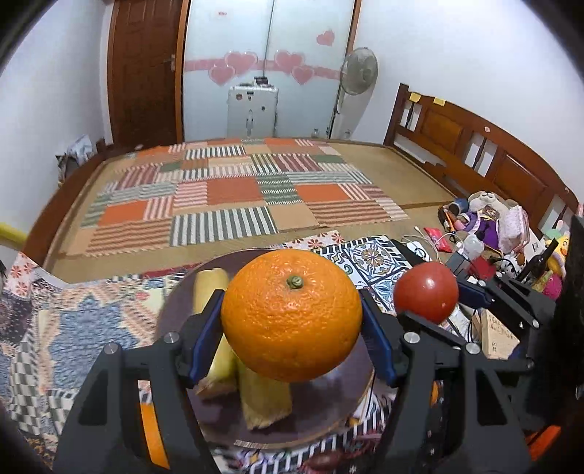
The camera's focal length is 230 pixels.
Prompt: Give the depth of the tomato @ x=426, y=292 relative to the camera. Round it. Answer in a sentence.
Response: The distance from the camera to the tomato @ x=426, y=292 is 12 centimetres.

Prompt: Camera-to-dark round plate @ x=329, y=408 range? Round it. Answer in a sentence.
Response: The dark round plate @ x=329, y=408 has a depth from the camera of 13 centimetres.

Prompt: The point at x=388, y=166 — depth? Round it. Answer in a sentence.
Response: The photo places the point at x=388, y=166 at a depth of 115 centimetres.

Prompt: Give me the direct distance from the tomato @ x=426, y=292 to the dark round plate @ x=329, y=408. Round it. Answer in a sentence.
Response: The segment joining the tomato @ x=426, y=292 and the dark round plate @ x=329, y=408 has a length of 11 centimetres.

